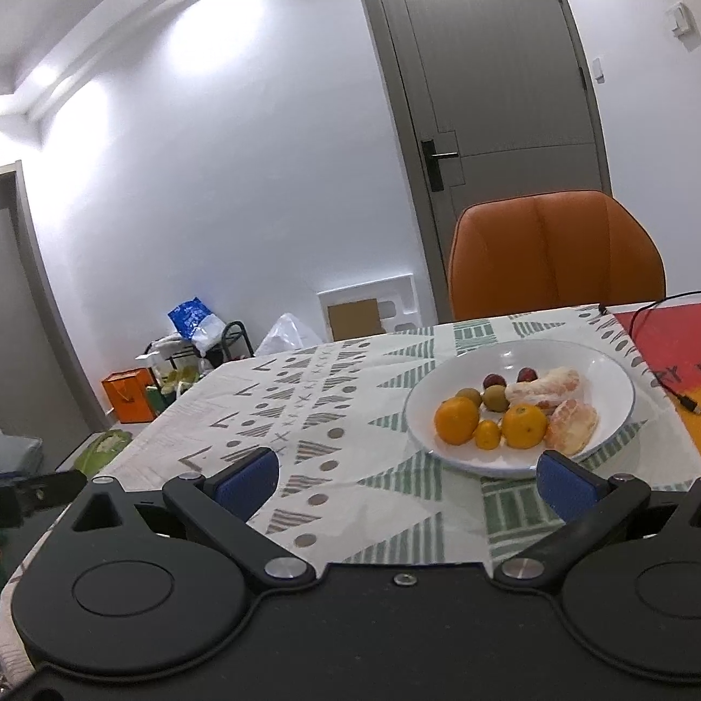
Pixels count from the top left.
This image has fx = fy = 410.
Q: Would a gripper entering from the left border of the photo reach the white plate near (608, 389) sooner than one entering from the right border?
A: no
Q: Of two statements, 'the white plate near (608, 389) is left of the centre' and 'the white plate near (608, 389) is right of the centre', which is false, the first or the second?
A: the first
